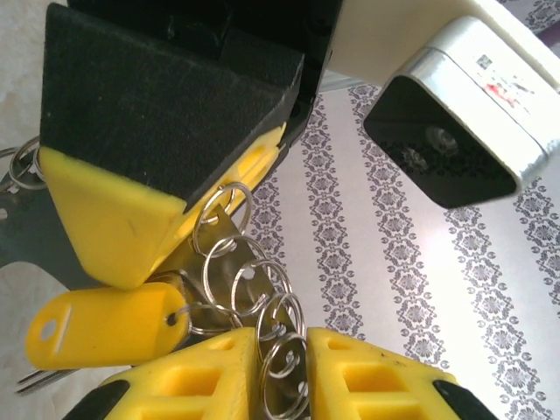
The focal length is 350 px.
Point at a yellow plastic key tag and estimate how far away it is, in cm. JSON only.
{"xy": [105, 325], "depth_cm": 8.9}
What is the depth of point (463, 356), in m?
0.604
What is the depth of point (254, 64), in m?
0.082
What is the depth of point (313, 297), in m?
0.683
